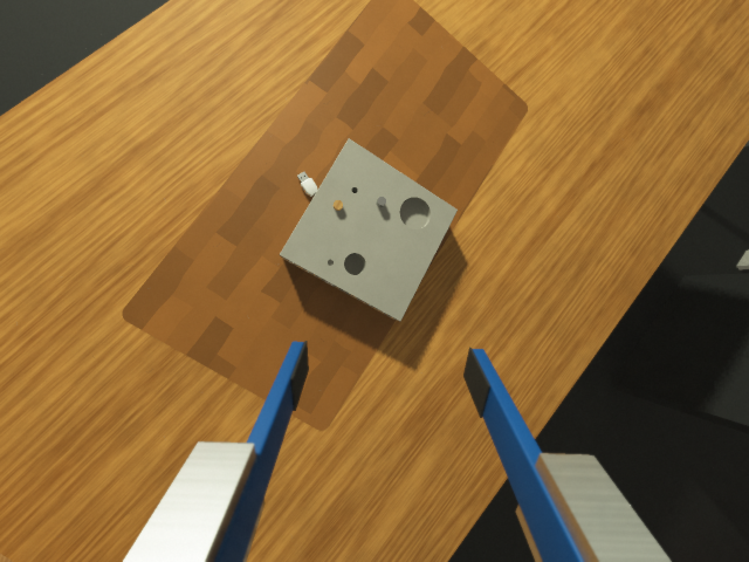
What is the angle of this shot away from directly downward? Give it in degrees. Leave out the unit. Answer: 12
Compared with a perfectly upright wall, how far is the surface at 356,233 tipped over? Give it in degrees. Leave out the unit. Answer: 90
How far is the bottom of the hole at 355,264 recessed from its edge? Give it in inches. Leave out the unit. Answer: 0.8
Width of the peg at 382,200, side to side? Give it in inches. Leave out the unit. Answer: 0.5
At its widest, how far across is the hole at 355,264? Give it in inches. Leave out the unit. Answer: 1.1
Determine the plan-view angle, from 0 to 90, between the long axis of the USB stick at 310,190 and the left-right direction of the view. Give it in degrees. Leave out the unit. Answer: 55
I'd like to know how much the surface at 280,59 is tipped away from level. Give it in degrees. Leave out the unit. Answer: 0
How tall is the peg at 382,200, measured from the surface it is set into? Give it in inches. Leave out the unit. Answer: 0.4
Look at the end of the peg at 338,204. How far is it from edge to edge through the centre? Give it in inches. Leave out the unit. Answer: 0.5
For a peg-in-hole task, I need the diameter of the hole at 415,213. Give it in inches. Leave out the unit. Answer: 1.8
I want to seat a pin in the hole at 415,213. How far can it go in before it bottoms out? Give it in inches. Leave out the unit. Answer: 0.4
